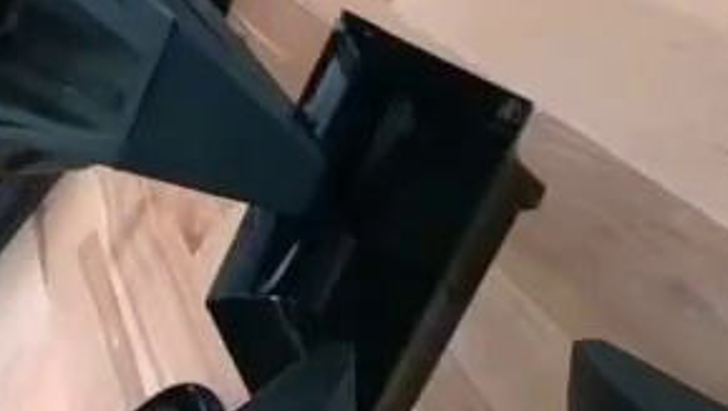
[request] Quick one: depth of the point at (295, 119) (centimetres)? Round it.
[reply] The z-distance from the camera to the point at (295, 119) is 15 cm.
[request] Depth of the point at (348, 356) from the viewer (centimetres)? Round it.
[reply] In camera coordinates, the point at (348, 356) has a depth of 10 cm.
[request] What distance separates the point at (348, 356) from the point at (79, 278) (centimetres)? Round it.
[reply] Going straight from the point at (348, 356) to the point at (79, 278) covers 35 cm.
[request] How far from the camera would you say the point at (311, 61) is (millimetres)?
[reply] In camera coordinates, the point at (311, 61) has a depth of 361 mm.
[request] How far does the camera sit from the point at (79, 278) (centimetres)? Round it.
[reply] Looking through the camera, the point at (79, 278) is about 42 cm away.
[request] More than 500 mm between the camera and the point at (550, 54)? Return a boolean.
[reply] False
